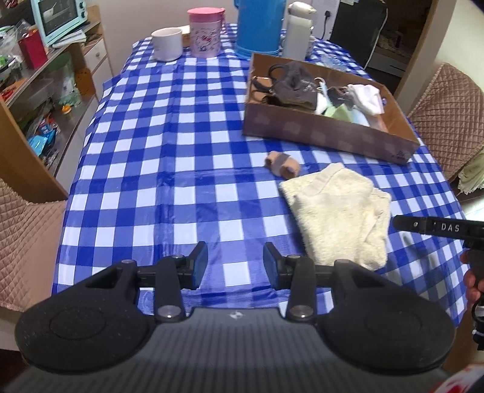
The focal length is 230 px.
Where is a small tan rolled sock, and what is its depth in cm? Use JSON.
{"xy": [282, 164], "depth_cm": 30.6}
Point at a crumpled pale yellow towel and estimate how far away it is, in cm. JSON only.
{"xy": [338, 214], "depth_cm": 24.2}
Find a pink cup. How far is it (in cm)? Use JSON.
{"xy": [205, 31], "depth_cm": 46.9}
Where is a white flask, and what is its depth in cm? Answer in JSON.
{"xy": [299, 30], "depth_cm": 46.1}
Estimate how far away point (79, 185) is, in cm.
29.1
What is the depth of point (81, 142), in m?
0.871
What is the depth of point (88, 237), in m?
0.249
